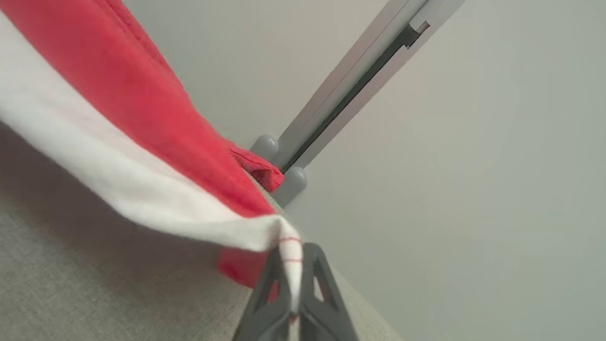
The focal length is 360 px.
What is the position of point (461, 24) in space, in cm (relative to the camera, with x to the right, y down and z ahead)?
(18.3, -16.6, 44.6)

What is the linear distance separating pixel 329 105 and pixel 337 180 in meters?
0.113

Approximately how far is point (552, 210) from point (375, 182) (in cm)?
22.2

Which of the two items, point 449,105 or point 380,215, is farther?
point 380,215

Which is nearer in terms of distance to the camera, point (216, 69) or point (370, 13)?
point (370, 13)

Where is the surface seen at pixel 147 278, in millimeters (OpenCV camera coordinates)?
(-71, 49, 155)

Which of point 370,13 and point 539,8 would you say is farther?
point 370,13

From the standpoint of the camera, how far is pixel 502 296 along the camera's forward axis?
0.491 m

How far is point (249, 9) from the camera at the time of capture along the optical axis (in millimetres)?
549

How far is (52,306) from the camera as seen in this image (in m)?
0.123

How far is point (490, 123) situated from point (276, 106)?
0.296 m

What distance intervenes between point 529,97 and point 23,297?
1.617ft

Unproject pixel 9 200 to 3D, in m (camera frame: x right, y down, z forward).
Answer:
(-0.121, 0.012, 0.140)

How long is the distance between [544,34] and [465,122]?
0.385ft

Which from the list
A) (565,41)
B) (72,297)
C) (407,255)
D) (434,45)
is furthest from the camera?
(407,255)

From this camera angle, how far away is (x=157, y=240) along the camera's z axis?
0.173 metres

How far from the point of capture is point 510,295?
487 mm

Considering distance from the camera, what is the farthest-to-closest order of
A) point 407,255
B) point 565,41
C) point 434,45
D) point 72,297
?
point 407,255
point 434,45
point 565,41
point 72,297

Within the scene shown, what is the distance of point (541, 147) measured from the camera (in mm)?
435

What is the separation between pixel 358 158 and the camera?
1.773 feet

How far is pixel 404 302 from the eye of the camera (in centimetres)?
56.1

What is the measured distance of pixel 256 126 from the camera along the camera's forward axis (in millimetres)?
598

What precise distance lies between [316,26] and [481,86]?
225 mm
